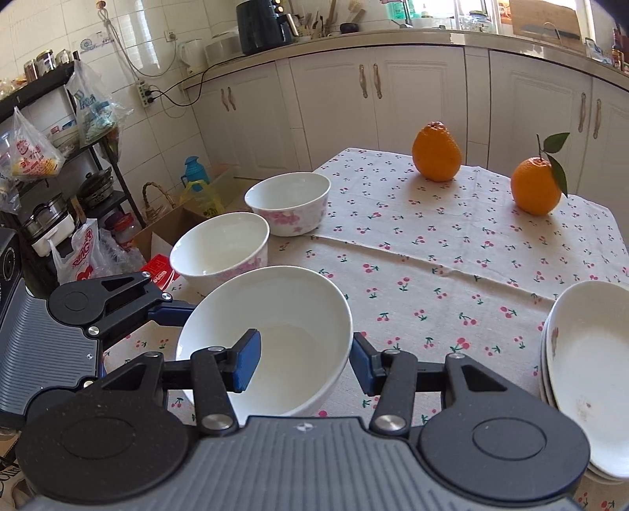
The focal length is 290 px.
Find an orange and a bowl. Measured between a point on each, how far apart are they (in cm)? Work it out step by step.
Orange: pixel (435, 153), depth: about 38.5 cm
Bowl: pixel (285, 210), depth: about 31.7 cm
Gap in the image plane: about 24.5 cm
Depth gap = 38.5 - 31.7 = 6.8 cm
Distance = sqrt(gap in the image plane^2 + depth gap^2) = sqrt(24.5^2 + 6.8^2) = 25.4 cm
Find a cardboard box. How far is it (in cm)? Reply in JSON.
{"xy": [182, 219], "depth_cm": 107.1}
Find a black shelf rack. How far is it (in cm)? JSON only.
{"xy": [116, 197], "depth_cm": 119.6}
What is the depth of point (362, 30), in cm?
115.3
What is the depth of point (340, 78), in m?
1.005
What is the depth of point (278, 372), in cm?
17.0
